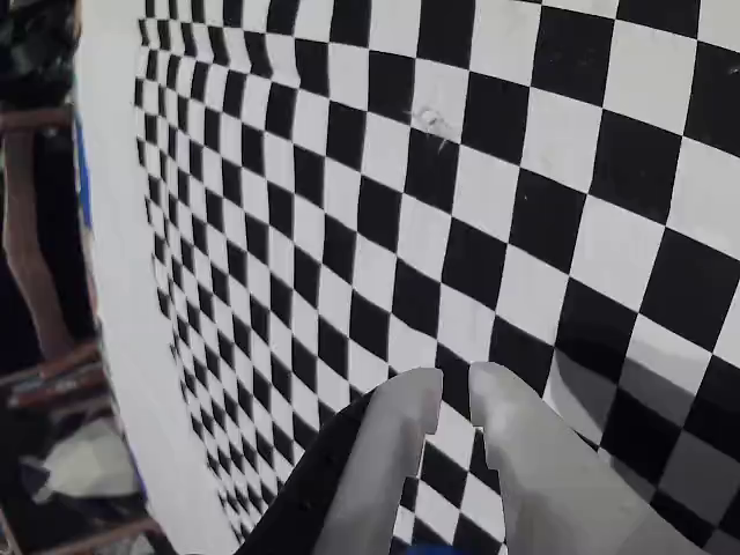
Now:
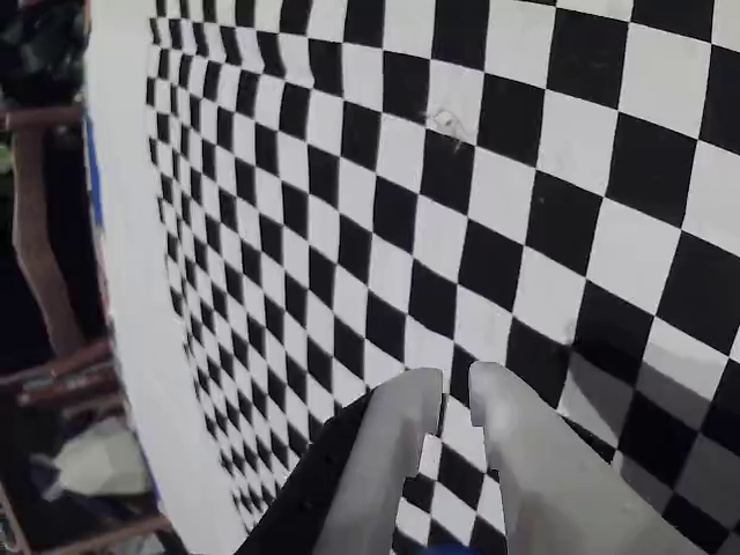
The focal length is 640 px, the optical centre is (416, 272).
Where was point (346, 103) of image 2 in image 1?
[331, 103]
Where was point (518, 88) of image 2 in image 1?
[503, 86]
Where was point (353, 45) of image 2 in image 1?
[339, 45]
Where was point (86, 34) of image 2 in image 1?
[76, 35]
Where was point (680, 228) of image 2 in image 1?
[664, 224]
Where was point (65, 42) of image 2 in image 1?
[55, 44]
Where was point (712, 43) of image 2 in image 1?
[698, 39]
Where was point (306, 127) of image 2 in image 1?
[292, 127]
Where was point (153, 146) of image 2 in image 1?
[140, 147]
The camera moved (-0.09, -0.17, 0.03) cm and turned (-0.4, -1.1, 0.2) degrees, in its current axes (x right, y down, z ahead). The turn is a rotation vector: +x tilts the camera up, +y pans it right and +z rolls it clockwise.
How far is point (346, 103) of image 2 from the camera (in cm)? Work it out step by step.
Match in image 1: (331, 103)
Lens distortion: small
Corrected for the turn = (331, 103) rotated by (0.4, 1.1, -0.2) degrees = (343, 99)
Disparity in y = 99 - 103 = -4 px, too small to triangulate
Depth by eye ≈ 20.2 cm
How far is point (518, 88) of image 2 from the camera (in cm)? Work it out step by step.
Match in image 1: (503, 86)
Lens distortion: too large to triangulate
Depth by eye ≈ 14.7 cm
